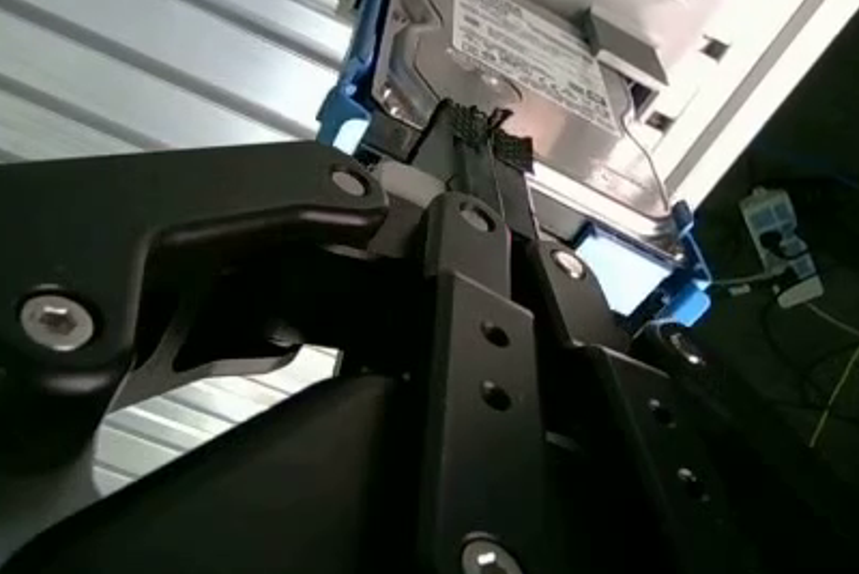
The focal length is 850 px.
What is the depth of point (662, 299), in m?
0.235
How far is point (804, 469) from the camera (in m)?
0.104
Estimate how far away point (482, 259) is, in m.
0.116
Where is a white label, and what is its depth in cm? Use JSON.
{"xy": [507, 39], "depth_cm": 28.6}
